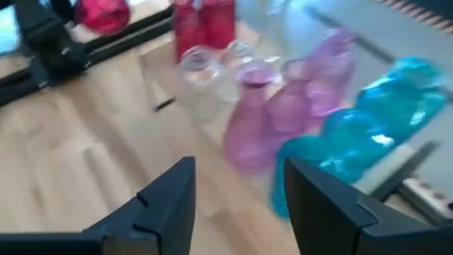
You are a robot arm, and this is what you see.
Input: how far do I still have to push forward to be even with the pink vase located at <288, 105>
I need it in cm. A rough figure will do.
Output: Approx. 25cm.
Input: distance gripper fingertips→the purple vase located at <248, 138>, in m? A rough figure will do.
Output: Approx. 0.24m.
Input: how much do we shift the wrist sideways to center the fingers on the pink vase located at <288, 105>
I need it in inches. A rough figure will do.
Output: 3in right.
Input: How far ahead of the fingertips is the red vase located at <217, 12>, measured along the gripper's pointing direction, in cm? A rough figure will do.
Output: Approx. 41cm.
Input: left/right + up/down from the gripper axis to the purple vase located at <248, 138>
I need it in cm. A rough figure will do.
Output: 3cm right, then 9cm down.
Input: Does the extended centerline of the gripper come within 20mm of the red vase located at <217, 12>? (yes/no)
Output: No.
